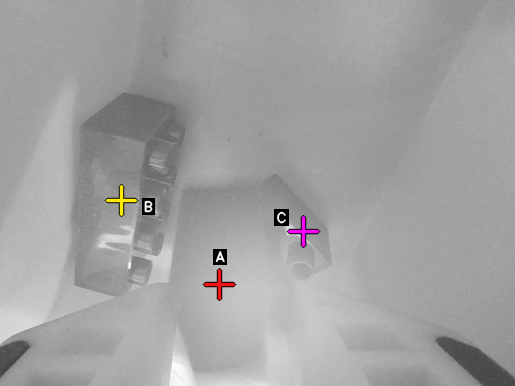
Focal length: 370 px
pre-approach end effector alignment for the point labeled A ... 0.2 cm left, 1.5 cm up
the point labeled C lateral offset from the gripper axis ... 2.4 cm right
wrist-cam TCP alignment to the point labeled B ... 3.2 cm left, 1.5 cm up
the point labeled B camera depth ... 10.7 cm
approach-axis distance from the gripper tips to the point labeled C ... 3.1 cm
